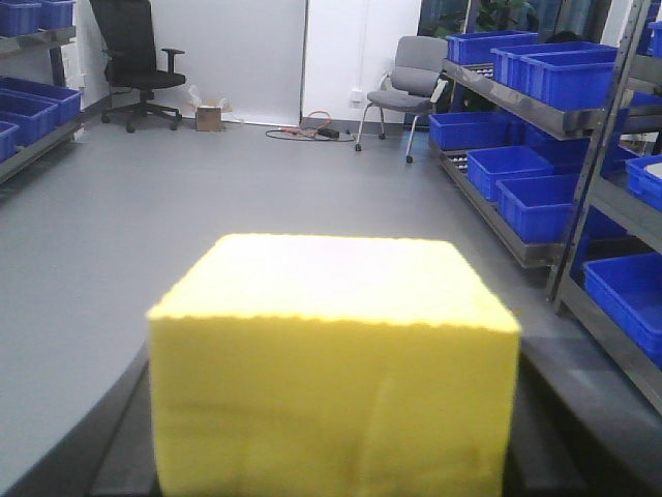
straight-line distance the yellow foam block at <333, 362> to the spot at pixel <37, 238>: 2.54 metres.
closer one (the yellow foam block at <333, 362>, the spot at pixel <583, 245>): The yellow foam block at <333, 362>.
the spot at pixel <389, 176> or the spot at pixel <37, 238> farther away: The spot at pixel <389, 176>.
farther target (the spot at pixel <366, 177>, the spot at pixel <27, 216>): The spot at pixel <366, 177>.
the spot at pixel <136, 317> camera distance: 1.80 metres.
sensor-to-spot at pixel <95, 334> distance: 1.69 metres.
